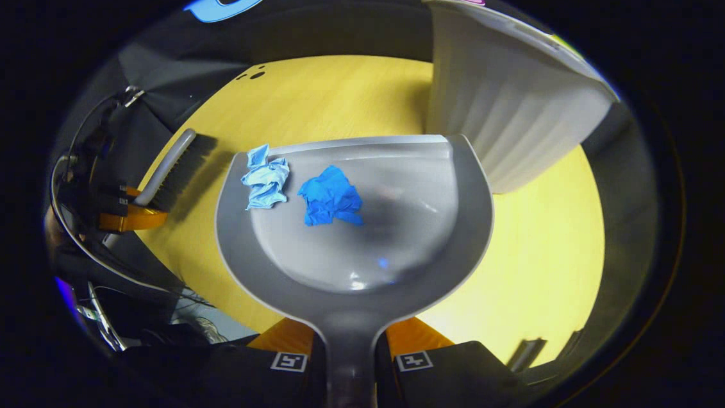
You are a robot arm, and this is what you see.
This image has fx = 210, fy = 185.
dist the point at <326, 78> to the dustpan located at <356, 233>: 343 mm
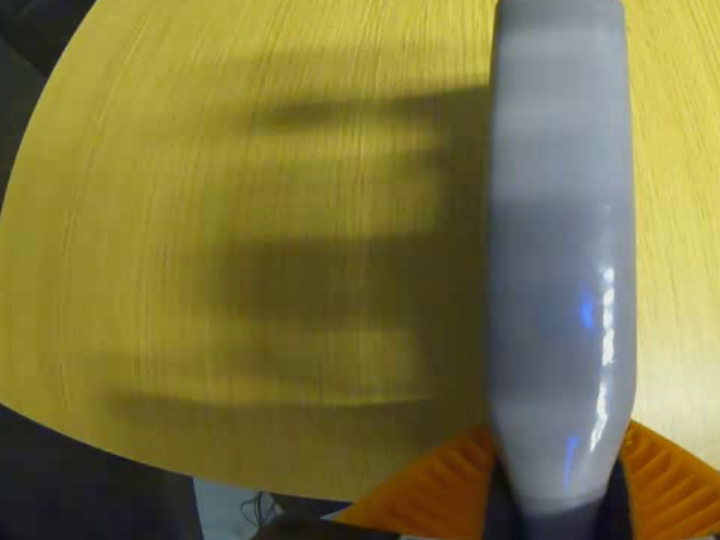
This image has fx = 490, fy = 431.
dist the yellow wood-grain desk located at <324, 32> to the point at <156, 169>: 118 mm
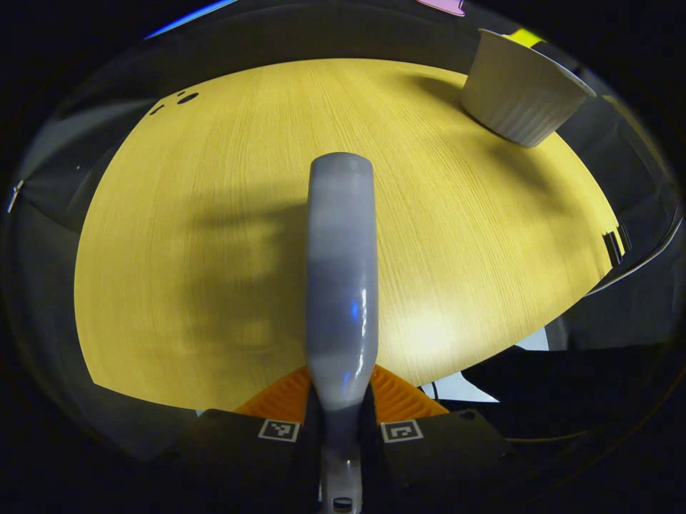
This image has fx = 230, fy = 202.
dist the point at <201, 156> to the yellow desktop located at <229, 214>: 115 mm
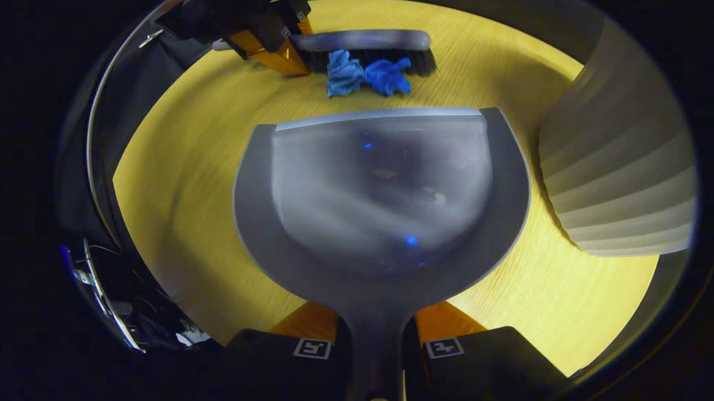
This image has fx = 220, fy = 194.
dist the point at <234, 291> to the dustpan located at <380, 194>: 177 mm
